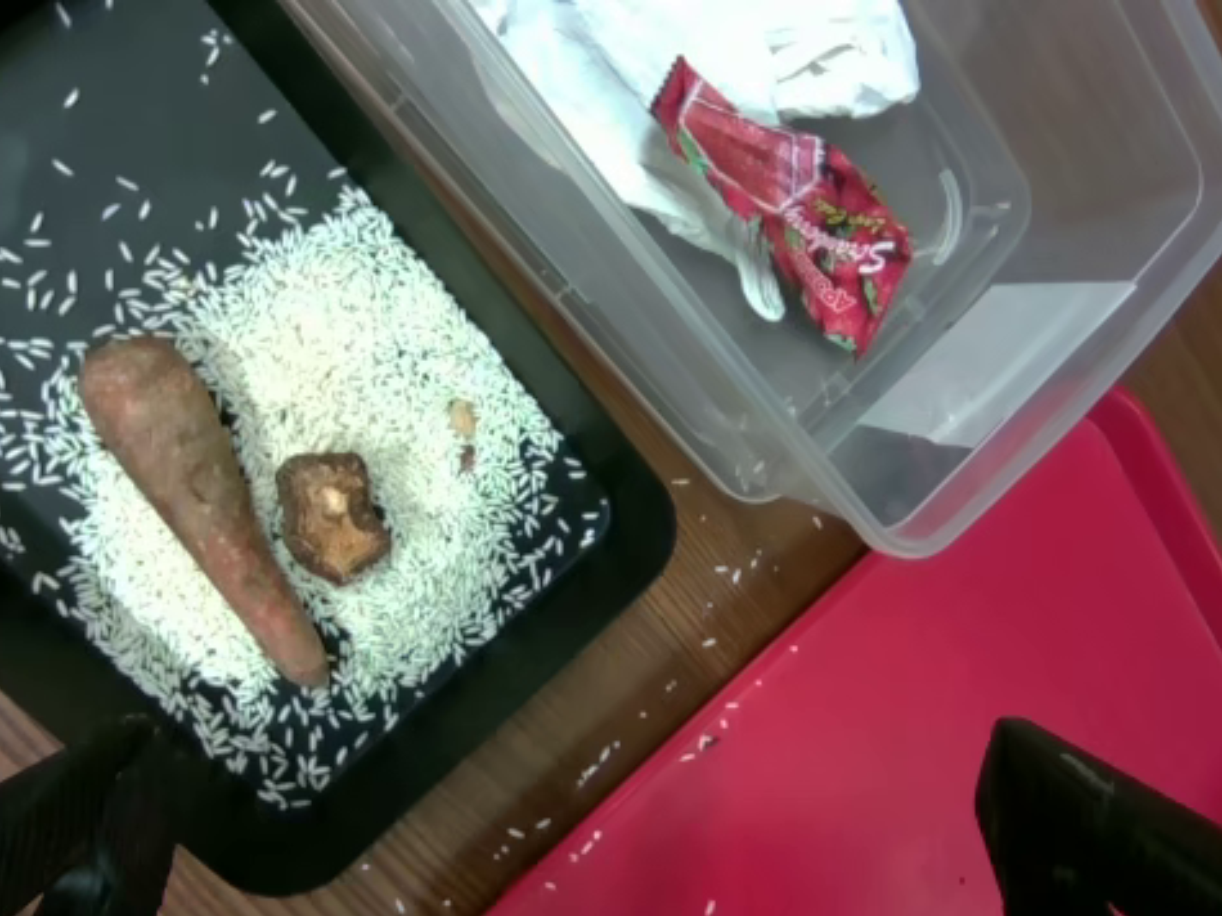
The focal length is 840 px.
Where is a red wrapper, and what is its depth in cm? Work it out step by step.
Position in the image: (788, 181)
Opposite edges: (754, 220), (837, 151)
Span in pixels = sqrt((837 - 754)^2 + (220 - 151)^2) = 108 px
Real span ≈ 3.8 cm
Depth = focal length * real span / span in pixels = 840 * 3.8 / 108 = 29.6 cm
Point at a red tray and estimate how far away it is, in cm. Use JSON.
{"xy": [1074, 626], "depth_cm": 39.3}
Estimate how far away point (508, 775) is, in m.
0.322
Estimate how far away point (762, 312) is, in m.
0.312
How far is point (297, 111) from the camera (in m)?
0.273
